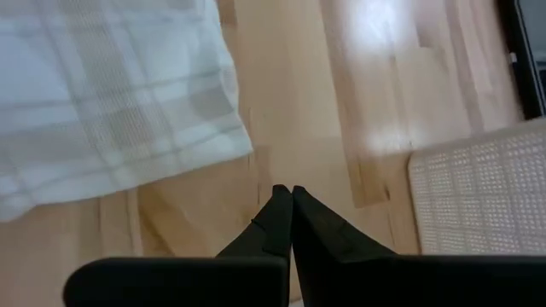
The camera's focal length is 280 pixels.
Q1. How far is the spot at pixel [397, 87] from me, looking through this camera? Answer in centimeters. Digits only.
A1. 31.3

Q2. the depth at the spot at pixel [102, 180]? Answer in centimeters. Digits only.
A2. 15.7

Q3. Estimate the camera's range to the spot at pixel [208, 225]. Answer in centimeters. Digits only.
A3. 21.2

